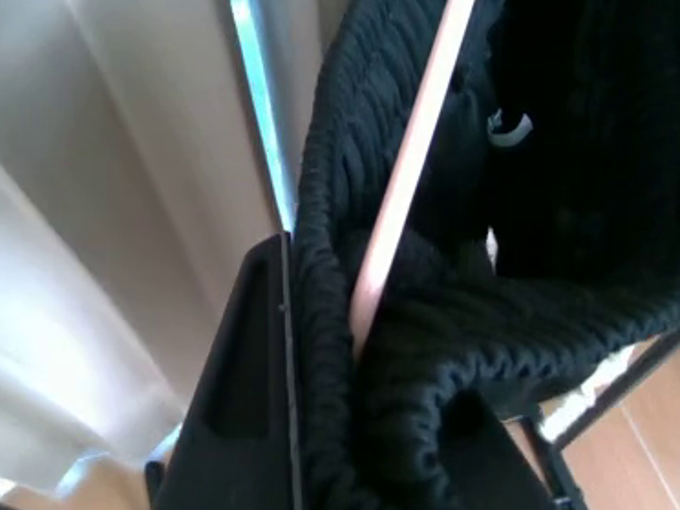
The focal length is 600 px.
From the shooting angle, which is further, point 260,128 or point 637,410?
point 637,410

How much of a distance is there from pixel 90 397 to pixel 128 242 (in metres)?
0.411

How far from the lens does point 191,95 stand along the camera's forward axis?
49.8 cm

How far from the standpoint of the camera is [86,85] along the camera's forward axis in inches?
17.72

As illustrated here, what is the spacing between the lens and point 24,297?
0.640 meters

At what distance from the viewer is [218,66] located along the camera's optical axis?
481mm

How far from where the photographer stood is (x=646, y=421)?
1211 mm

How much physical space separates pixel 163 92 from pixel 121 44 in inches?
2.33

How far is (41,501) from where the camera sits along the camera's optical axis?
118.2cm

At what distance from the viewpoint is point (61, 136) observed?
481 mm

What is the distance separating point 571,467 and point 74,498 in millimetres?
1004

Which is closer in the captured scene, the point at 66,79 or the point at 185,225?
the point at 66,79

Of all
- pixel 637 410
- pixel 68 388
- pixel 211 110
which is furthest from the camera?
pixel 637 410

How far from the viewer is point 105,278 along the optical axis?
66.7 cm

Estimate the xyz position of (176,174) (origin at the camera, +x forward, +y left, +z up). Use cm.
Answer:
(57.9, 16.2, 7.9)

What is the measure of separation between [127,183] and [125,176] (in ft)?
0.033

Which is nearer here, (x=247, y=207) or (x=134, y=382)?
(x=247, y=207)

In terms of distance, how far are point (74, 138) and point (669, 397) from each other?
1210mm

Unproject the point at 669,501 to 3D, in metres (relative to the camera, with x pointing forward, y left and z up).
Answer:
(1.122, -0.593, -0.449)

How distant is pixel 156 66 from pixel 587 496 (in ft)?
3.538

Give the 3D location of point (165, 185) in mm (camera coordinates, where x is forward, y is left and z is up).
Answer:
(588, 176, 70)

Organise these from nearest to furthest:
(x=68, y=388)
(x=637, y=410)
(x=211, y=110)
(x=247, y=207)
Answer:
(x=211, y=110) < (x=247, y=207) < (x=68, y=388) < (x=637, y=410)

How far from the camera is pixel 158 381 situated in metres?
0.942
